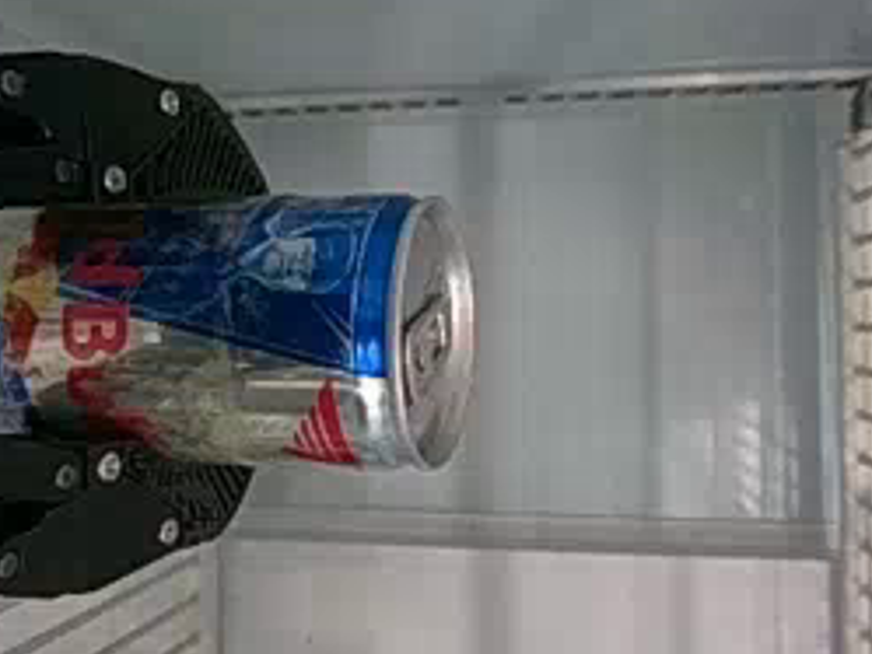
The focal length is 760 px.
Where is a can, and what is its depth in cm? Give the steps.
Position in the image: (243, 330)
Edge pixels: (171, 208), (171, 456)
Apparent size = 456 − 208 = 248 px
Real size ≈ 4.5 cm
Distance = focal length × real size / apparent size = 760 × 4.5 / 248 = 13.8 cm
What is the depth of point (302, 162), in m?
0.35
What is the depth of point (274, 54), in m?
0.27
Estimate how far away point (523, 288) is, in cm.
33.9
